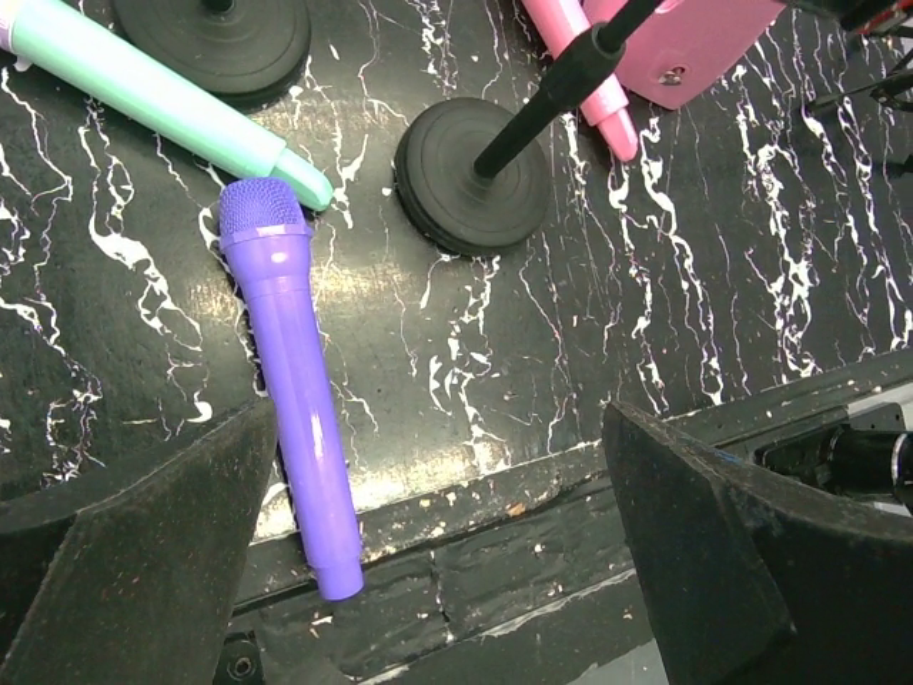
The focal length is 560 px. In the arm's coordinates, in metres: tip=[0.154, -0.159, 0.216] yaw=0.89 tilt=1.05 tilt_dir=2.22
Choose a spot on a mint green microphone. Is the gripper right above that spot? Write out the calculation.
Mint green microphone: pixel (46, 32)
Spot straight below the gripper: (317, 416)
Gap right in the image ~ -0.139 m
Gap up in the image ~ 0.182 m
Image right, in the arm's axes = (cos(yaw), sin(yaw)) = (cos(0.89), sin(0.89)) = (0.629, 0.777)
Image up, in the arm's axes = (-sin(yaw), cos(yaw)) = (-0.777, 0.629)
Move = gap right * image right + gap up * image up = -0.139 * (0.629, 0.777) + 0.182 * (-0.777, 0.629) = (-0.229, 0.006) m
New position = tip + move = (0.154, -0.159) + (-0.229, 0.006) = (-0.075, -0.153) m
Distance to move = sqrt((-0.229)**2 + 0.006**2) = 0.229 m
Lined up (within 0.02 m)? 0.229 >= 0.02, so no
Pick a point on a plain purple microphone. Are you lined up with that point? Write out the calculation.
Plain purple microphone: pixel (264, 231)
Spot straight below the gripper: (317, 416)
Gap right in the image ~ -0.035 m
Gap up in the image ~ 0.094 m
Image right, in the arm's axes = (cos(yaw), sin(yaw)) = (cos(0.89), sin(0.89)) = (0.629, 0.777)
Image up, in the arm's axes = (-sin(yaw), cos(yaw)) = (-0.777, 0.629)
Move = gap right * image right + gap up * image up = -0.035 * (0.629, 0.777) + 0.094 * (-0.777, 0.629) = (-0.095, 0.032) m
New position = tip + move = (0.154, -0.159) + (-0.095, 0.032) = (0.059, -0.127) m
Distance to move = sqrt((-0.095)**2 + 0.032**2) = 0.100 m
Lined up (within 0.02 m)? 0.100 >= 0.02, so no
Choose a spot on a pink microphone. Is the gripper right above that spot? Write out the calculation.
Pink microphone: pixel (601, 107)
Spot straight below the gripper: (317, 416)
Gap right in the image ~ 0.195 m
Gap up in the image ~ 0.226 m
Image right, in the arm's axes = (cos(yaw), sin(yaw)) = (cos(0.89), sin(0.89)) = (0.629, 0.777)
Image up, in the arm's axes = (-sin(yaw), cos(yaw)) = (-0.777, 0.629)
Move = gap right * image right + gap up * image up = 0.195 * (0.629, 0.777) + 0.226 * (-0.777, 0.629) = (-0.053, 0.294) m
New position = tip + move = (0.154, -0.159) + (-0.053, 0.294) = (0.101, 0.135) m
Distance to move = sqrt((-0.053)**2 + 0.294**2) = 0.299 m
Lined up (within 0.02 m)? 0.299 >= 0.02, so no
